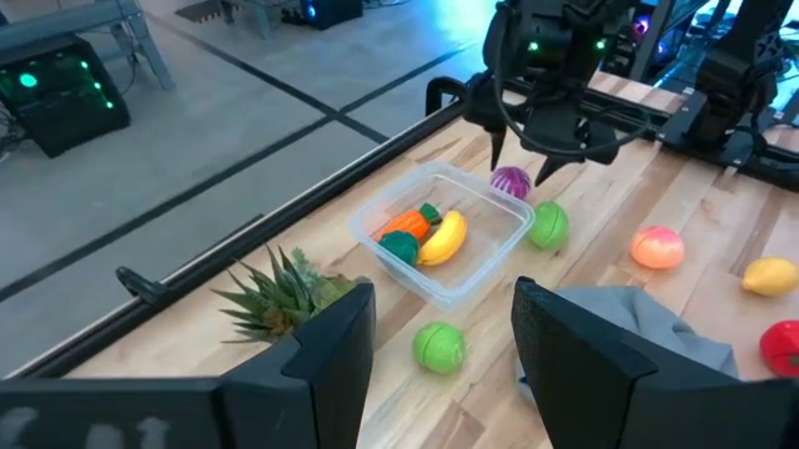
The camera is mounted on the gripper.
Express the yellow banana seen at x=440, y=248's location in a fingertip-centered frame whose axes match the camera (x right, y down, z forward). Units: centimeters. (3.4, 0.6, 38.3)
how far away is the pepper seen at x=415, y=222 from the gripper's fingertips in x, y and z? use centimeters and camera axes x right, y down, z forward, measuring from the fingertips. (0.5, -2.6, 40.1)
